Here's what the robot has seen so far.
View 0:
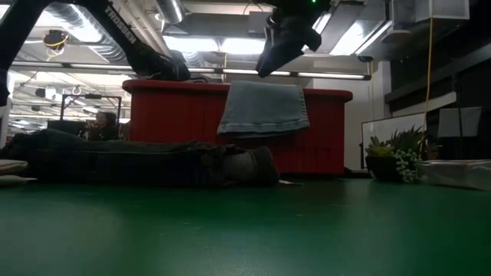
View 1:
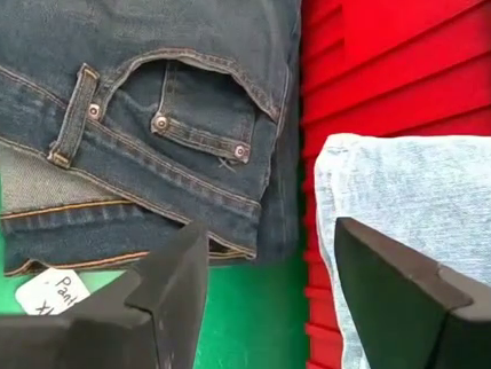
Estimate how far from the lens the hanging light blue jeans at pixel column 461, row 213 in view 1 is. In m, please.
0.190
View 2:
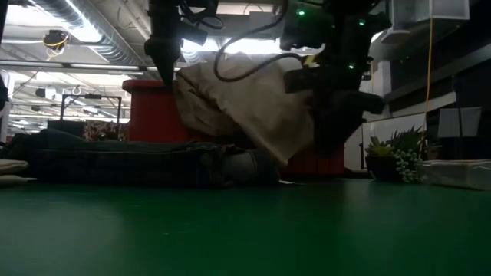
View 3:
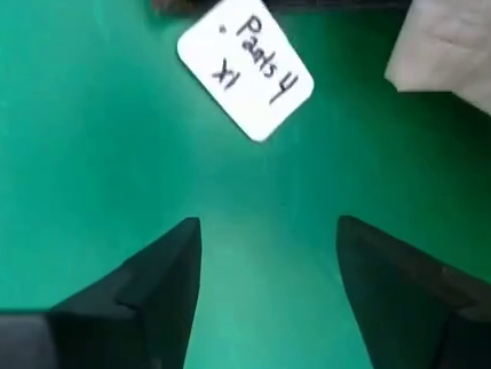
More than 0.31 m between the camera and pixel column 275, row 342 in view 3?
no
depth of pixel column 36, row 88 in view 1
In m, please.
0.201
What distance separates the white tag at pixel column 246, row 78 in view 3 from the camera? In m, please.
0.148
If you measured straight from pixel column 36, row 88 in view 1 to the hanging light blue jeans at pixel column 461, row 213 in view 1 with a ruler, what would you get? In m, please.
0.236
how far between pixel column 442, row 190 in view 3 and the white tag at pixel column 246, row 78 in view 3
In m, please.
0.113
